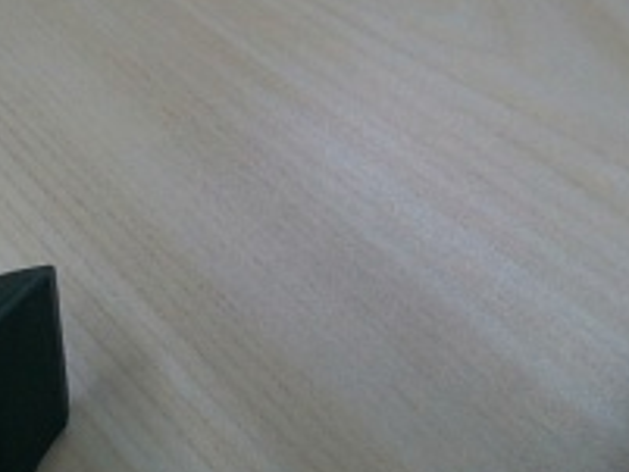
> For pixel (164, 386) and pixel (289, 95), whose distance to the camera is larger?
pixel (289, 95)
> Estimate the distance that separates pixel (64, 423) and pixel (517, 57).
9.9 cm
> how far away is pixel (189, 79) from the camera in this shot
12.5 cm
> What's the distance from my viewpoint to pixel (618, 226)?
11.0 cm
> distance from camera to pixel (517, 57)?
12.6 cm
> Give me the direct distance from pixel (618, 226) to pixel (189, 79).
7.8 cm
